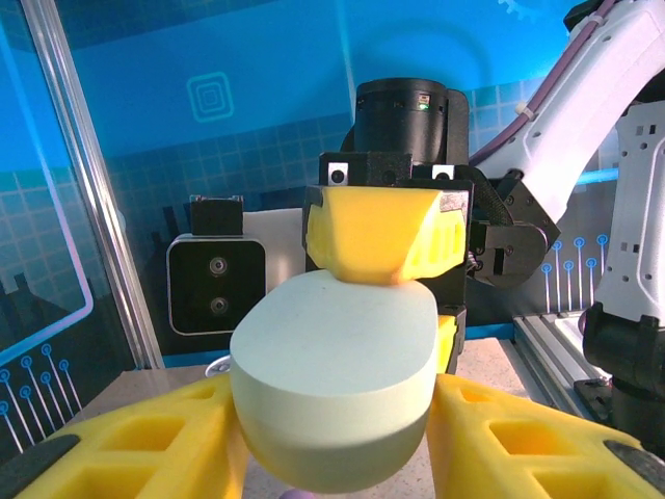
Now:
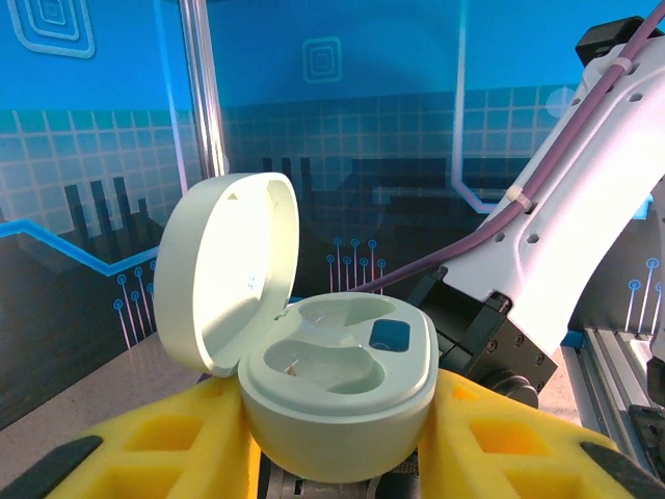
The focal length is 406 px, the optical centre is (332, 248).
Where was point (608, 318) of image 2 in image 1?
[530, 304]
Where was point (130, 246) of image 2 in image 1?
[11, 333]
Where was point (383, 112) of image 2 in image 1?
[283, 141]
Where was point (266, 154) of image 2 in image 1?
[165, 202]
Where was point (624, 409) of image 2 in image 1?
[569, 386]
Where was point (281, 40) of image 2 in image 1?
[162, 81]
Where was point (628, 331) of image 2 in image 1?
[550, 312]
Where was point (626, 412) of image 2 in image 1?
[571, 388]
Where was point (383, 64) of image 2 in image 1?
[275, 94]
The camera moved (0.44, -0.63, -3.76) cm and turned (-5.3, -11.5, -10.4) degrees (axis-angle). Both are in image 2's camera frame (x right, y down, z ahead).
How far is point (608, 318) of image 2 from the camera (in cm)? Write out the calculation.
Match in image 1: (530, 304)
Lens distortion: small
Corrected for the turn = (530, 304) rotated by (5.3, 11.5, 10.4) degrees = (627, 317)
Disparity in x = 627 - 608 = 19 px
Pixels from centre = 627 - 332 = 295 px
Depth = (focal length * move right - pixels from centre * move ahead) / disparity = (406 * 0.44 - 295 * (-3.76)) / 19 = (178.64 - (-1109.2)) / 19 = 1287.84 / 19 = 67.8 cm
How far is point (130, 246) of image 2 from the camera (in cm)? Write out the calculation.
Match in image 1: (11, 333)
Lens distortion: small
Corrected for the turn = (11, 333) rotated by (5.3, 11.5, 10.4) degrees = (123, 242)
Disparity in x = 123 - 130 = -7 px, too small to triangulate
Estimated depth ~ 70.7 cm
